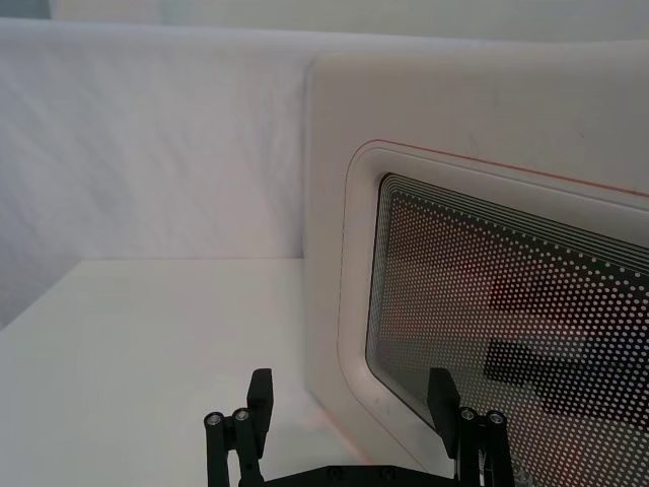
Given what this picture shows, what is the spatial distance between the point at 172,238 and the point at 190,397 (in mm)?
279

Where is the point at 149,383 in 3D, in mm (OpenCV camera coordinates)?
(-150, 117, 336)

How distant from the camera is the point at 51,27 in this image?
1.423 ft

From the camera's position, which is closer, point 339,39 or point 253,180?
point 339,39

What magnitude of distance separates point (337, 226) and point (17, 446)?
10.50 inches

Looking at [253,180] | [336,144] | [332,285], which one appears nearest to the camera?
[336,144]

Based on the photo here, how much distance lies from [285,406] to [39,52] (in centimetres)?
46.1

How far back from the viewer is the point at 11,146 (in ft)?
1.563

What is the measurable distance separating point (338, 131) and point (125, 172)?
38.6 centimetres

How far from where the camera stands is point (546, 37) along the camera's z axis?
61.4 cm

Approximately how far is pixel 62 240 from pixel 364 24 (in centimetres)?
50.9

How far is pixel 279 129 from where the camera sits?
50.6 centimetres

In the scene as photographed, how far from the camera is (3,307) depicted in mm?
557

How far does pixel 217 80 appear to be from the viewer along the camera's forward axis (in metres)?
0.473

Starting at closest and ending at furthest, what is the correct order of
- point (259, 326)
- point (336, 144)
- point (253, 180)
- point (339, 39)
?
point (336, 144) → point (259, 326) → point (339, 39) → point (253, 180)

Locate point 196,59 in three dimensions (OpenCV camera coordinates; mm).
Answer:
(-152, -212, 460)

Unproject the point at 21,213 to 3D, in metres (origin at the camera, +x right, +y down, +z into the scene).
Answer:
(-0.392, -0.038, 0.509)

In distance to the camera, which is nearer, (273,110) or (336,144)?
(336,144)

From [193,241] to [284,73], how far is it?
0.253 m

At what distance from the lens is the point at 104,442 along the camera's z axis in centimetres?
28.1

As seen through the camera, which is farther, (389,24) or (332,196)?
(389,24)

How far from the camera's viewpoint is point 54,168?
493 mm

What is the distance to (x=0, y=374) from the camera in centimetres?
33.4
